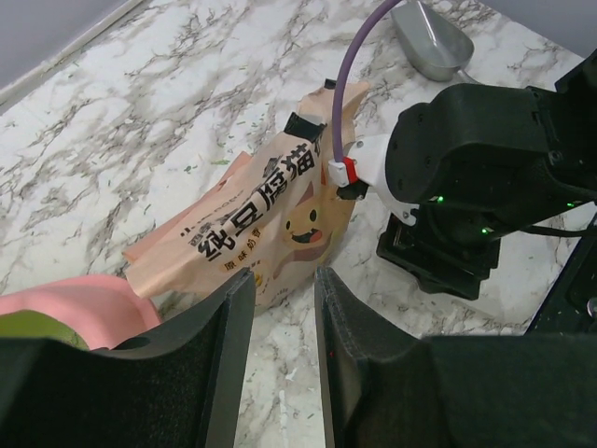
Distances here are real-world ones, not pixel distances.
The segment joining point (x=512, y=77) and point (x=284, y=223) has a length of 44.2 cm.
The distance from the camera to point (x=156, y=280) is 24.7 cm.
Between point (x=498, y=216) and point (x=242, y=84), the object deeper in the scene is point (x=242, y=84).
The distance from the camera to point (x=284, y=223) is 32.3 cm.
